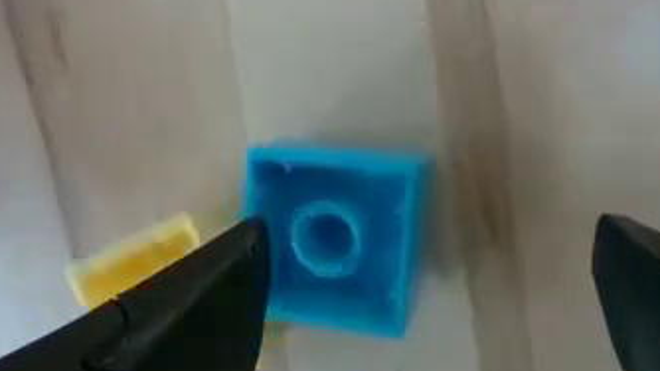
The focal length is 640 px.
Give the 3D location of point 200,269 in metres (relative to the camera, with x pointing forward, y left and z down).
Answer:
(0.087, 0.017, 0.011)

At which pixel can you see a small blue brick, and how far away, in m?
(330,239), 0.120 m

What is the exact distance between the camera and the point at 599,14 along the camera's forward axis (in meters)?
0.117

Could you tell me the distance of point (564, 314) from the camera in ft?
0.426

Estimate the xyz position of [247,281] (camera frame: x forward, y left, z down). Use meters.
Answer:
(0.094, 0.011, 0.013)

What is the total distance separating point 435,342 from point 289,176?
51 millimetres

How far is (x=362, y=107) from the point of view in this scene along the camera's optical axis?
135mm

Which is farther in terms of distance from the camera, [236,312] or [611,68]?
[611,68]

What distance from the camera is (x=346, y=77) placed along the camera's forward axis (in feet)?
0.442

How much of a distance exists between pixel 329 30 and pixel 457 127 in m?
0.034

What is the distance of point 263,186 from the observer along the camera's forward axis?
0.120m

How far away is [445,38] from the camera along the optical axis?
0.416 ft

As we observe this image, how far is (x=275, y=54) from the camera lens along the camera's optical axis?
13.9cm

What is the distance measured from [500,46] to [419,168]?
32mm

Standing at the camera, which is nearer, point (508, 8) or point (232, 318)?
point (232, 318)

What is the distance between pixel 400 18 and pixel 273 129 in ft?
0.121

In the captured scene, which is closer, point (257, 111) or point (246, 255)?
point (246, 255)

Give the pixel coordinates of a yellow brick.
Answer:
[137,261]

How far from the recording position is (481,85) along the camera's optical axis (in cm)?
12.6
